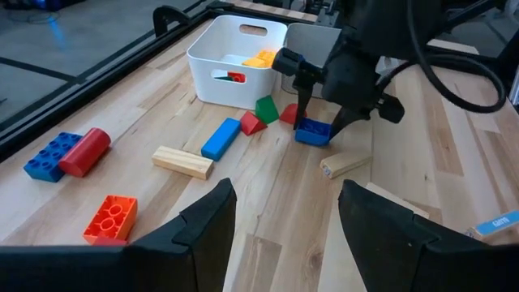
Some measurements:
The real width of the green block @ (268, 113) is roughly 34 mm.
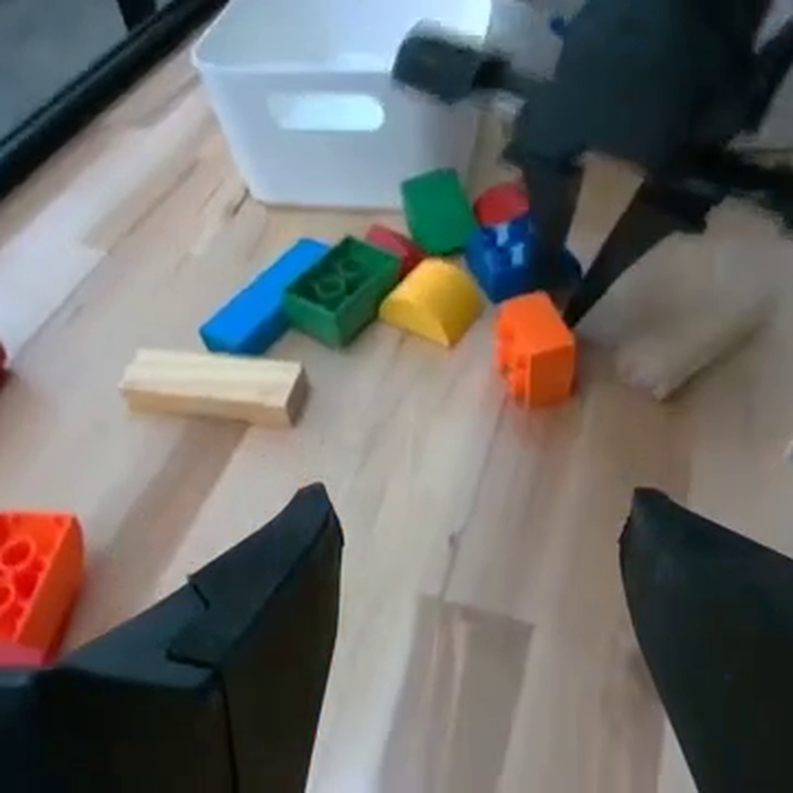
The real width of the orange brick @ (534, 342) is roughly 34 mm.
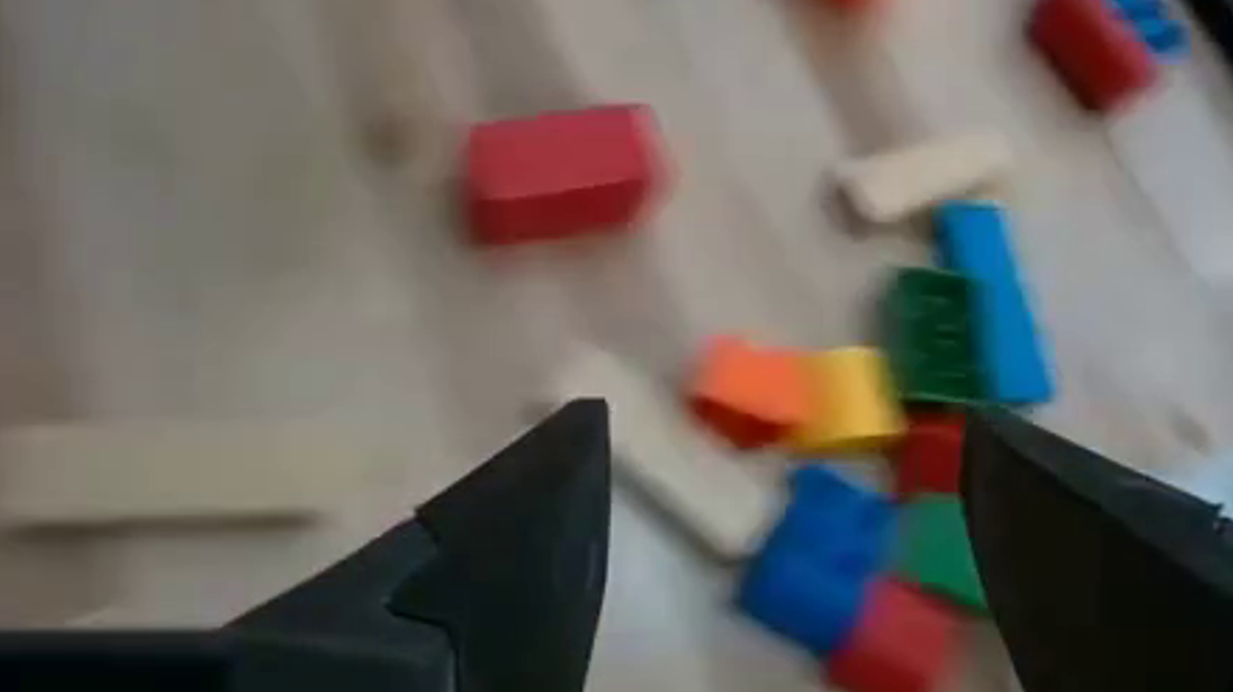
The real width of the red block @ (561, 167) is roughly 40 mm.
